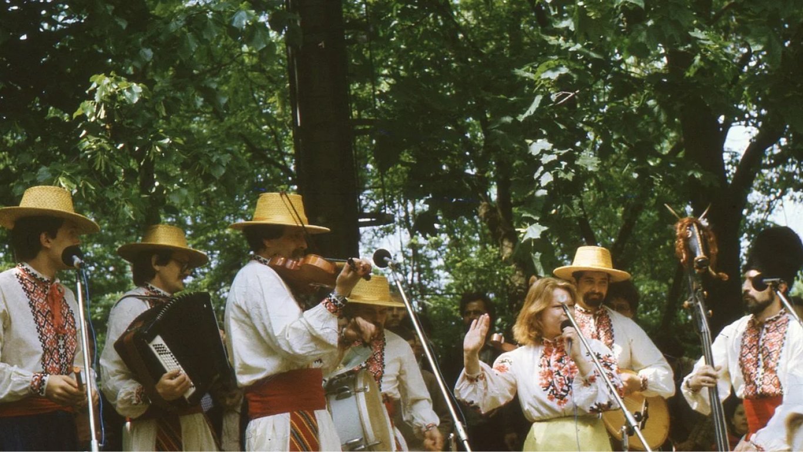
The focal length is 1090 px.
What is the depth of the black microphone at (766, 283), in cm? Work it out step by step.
Opposite edges: (753, 277), (782, 283)
Physical size parallel to the image plane ≈ 17.5 cm
Size in the image = √((782 - 753)² + (283 - 277)²) = 30 px
Depth = focal length · physical size / size in the image = 1090 · 17.5 / 30 = 635.8 cm
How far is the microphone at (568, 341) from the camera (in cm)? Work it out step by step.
Opposite edges: (560, 323), (570, 348)
Physical size parallel to the image plane ≈ 16.3 cm
Size in the image = √((570 - 560)² + (348 - 323)²) = 27 px
Depth = focal length · physical size / size in the image = 1090 · 16.3 / 27 = 658.0 cm
